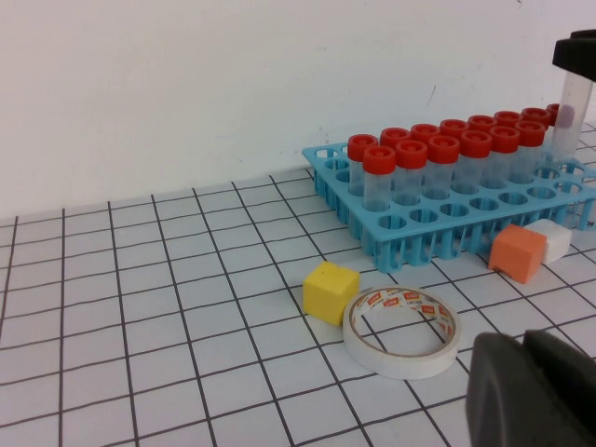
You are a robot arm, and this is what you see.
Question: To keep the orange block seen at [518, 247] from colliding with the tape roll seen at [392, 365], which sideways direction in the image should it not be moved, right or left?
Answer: left

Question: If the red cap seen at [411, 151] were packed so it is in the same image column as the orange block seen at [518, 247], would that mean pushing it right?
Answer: yes

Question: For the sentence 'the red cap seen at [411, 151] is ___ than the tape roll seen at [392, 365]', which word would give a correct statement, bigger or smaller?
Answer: smaller

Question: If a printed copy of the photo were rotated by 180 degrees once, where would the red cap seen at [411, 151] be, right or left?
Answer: left

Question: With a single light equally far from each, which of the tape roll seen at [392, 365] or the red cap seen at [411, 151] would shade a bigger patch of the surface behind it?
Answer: the tape roll

